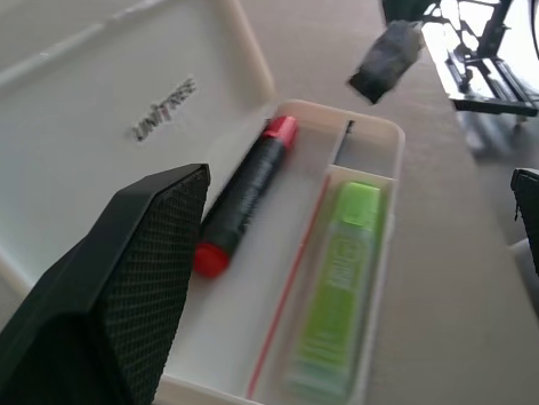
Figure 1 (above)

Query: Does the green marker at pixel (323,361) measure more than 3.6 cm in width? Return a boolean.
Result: False
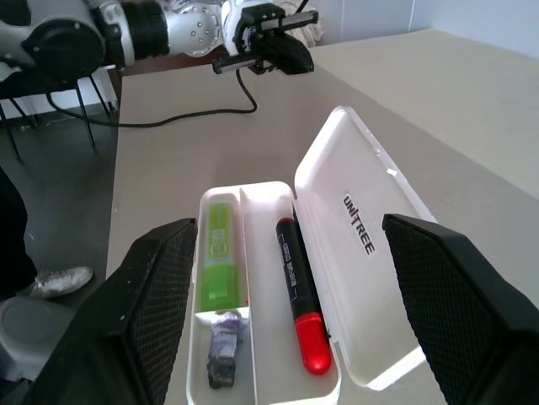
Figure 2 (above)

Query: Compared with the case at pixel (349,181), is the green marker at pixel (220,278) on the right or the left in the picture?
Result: Left.
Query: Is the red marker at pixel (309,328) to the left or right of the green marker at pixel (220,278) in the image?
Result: Right.
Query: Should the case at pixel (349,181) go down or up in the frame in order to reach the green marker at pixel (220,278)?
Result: Down.
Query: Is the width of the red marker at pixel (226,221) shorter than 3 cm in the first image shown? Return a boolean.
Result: True
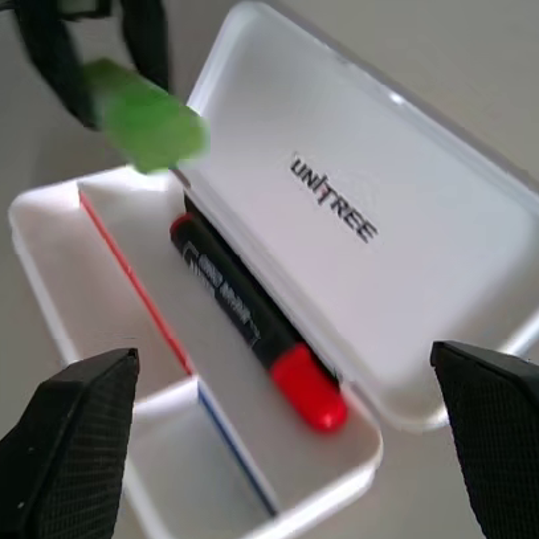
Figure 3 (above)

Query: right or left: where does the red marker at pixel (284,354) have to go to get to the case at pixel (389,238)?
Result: Right.
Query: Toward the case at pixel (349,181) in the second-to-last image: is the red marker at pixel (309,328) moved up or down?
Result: Up.
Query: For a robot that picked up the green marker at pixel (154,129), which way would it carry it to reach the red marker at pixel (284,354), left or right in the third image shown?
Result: Right.
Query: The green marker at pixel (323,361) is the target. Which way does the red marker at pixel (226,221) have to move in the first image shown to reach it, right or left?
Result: Right.
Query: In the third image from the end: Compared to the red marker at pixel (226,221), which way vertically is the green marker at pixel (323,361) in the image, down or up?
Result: Down.
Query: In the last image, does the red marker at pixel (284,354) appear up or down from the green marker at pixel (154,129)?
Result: Down.
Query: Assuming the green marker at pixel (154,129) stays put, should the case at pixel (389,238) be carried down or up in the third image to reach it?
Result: Up.
